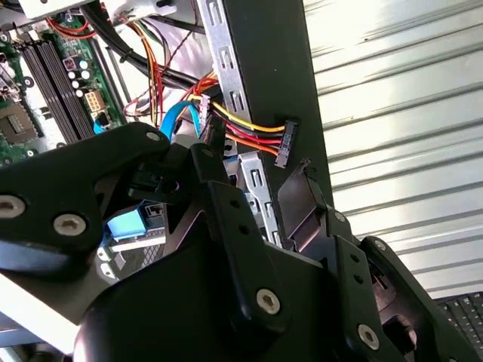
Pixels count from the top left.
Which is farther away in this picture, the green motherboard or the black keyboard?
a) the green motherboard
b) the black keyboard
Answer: b
